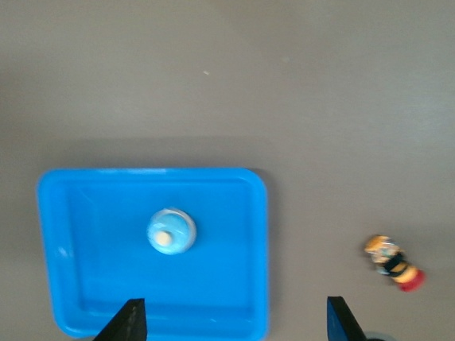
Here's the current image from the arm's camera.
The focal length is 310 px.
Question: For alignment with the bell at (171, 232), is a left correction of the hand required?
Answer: Yes

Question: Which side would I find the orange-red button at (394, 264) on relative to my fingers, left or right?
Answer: Relative to the end effector, the orange-red button at (394, 264) falls on the right.

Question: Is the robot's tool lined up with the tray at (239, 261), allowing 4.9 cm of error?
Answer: No

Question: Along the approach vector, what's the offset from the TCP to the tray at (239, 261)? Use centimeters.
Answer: The along-axis distance from the fingertips to the tray at (239, 261) works out to 28.4 cm.

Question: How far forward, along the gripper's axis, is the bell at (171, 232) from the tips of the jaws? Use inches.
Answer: The approach-axis offset between the TCP and the bell at (171, 232) is 10.0 in.

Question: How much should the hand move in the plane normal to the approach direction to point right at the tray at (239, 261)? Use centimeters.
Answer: In the gripper's frame, pointing the fingers straight at the tray at (239, 261) calls for a shift of 1.2 cm to the left and 7.8 cm down.

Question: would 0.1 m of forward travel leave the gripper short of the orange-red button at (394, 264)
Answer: Yes

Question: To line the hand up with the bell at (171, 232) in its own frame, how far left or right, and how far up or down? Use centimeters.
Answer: To line the gripper up with the bell at (171, 232) in its own frame, it should move 10.2 cm to the left and 2.6 cm down.

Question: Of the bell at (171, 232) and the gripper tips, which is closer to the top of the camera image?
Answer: The bell at (171, 232) is nearer the top of the camera image than the gripper tips.

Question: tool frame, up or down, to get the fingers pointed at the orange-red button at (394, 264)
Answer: In the gripper frame, the vertical direction toward the orange-red button at (394, 264) is down.

